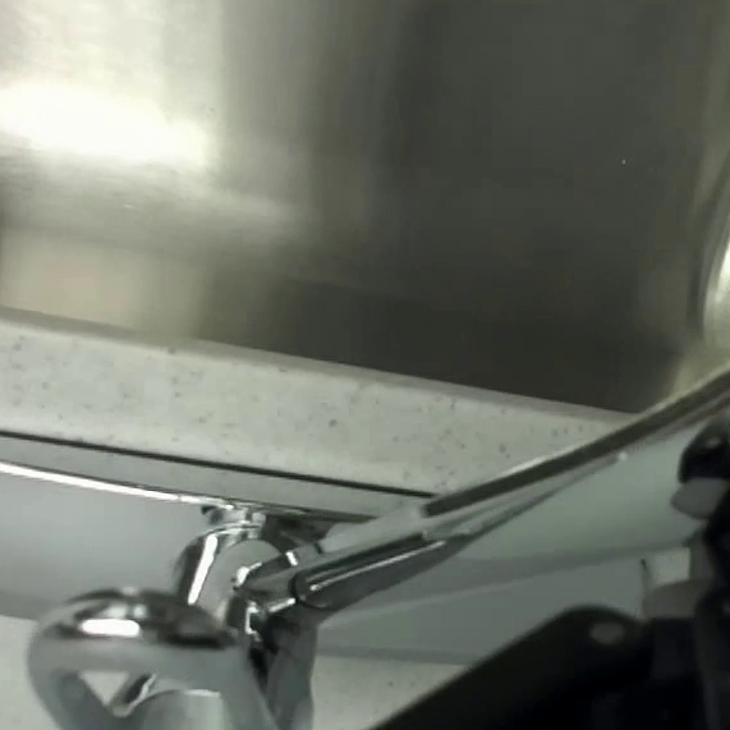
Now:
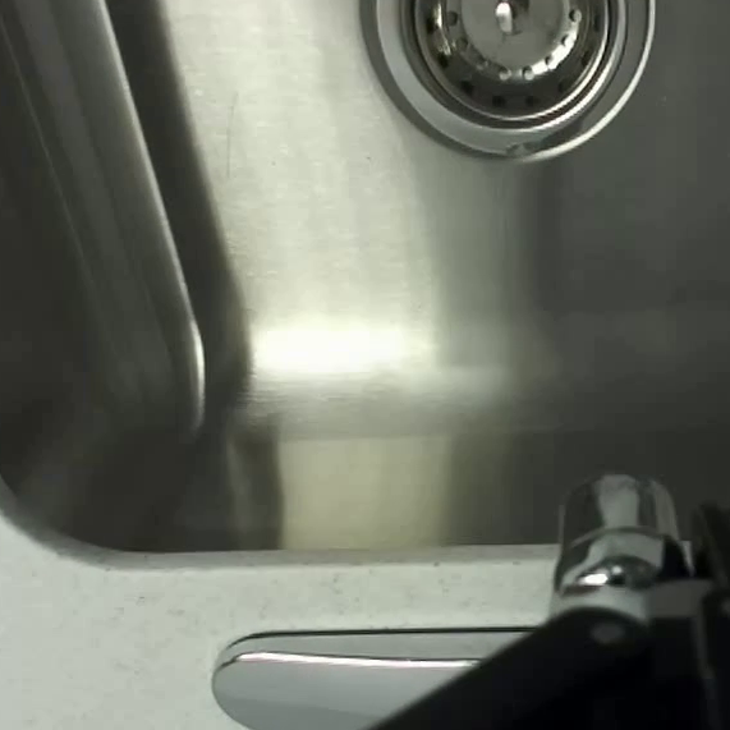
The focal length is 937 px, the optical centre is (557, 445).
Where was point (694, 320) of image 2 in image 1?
[536, 211]
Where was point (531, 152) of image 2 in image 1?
out of view
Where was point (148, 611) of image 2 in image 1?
out of view
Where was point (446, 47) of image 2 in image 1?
out of view
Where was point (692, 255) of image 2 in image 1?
[546, 134]
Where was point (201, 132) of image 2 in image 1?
out of view
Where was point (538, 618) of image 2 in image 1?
[298, 461]
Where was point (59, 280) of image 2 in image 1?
out of view
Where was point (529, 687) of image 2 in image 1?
on the gripper
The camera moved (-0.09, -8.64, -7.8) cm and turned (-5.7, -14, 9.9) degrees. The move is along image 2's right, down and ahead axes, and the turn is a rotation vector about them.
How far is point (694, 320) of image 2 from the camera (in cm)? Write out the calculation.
Match in image 1: (536, 211)
Lens distortion: small
Corrected for the turn = (536, 211) rotated by (5.7, 14, -9.9) degrees = (719, 91)
Parallax in y = 91 - 320 = -229 px
Pixels from centre = 91 - 445 = -354 px
Depth = (focal length * move down - pixels from centre * move ahead) / parallax = (937 * (-8.64) - (-354) * (-7.8)) / (-229) = (-8095.68 - 2761.2) / (-229) = -10856.88 / (-229) = 47.4 cm
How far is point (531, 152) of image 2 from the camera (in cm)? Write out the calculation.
Match in image 1: out of view, so can't triangulate
Estimated depth ≈ 44.0 cm
